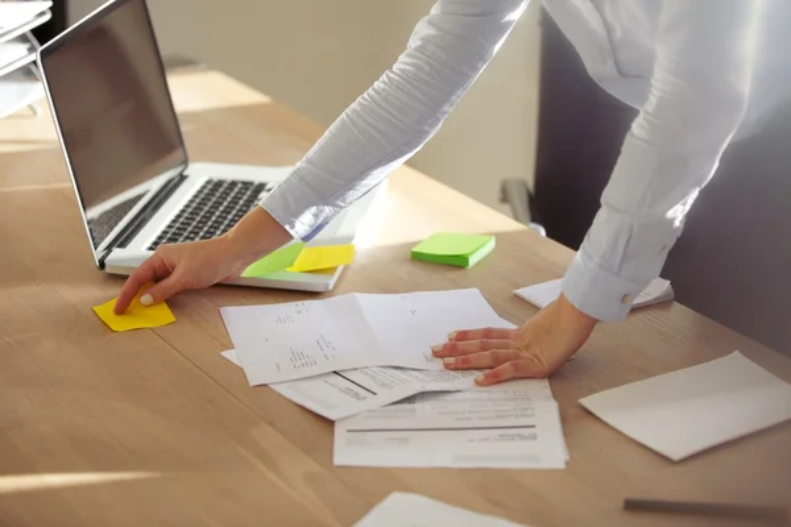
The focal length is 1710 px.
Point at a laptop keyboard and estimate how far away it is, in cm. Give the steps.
Pixel: (212, 211)
Endpoints: (149, 247), (270, 185)
Span in the image = sqrt((270 - 149)**2 + (247 - 185)**2) = 136 px
True span ~ 15.6 cm
Distance = focal length * true span / span in the image = 1710 * 15.6 / 136 = 196.1 cm
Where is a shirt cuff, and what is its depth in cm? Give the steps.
Pixel: (599, 290)
Endpoints: (567, 272), (630, 307)
Span in the image = sqrt((630 - 567)**2 + (307 - 272)**2) = 72 px
True span ~ 6.7 cm
Distance = focal length * true span / span in the image = 1710 * 6.7 / 72 = 159.1 cm
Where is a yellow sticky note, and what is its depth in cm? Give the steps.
Pixel: (135, 314)
Endpoints: (96, 314), (174, 316)
Span in the image = sqrt((174 - 96)**2 + (316 - 314)**2) = 78 px
True span ~ 7.9 cm
Distance = focal length * true span / span in the image = 1710 * 7.9 / 78 = 173.2 cm
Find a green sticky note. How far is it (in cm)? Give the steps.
Pixel: (454, 249)
Endpoints: (411, 250), (493, 247)
Span in the image = sqrt((493 - 411)**2 + (250 - 247)**2) = 82 px
True span ~ 8.9 cm
Distance = focal length * true span / span in the image = 1710 * 8.9 / 82 = 185.6 cm
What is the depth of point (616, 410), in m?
1.555
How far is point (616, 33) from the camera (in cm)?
177.0
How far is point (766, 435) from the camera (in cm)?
152.9
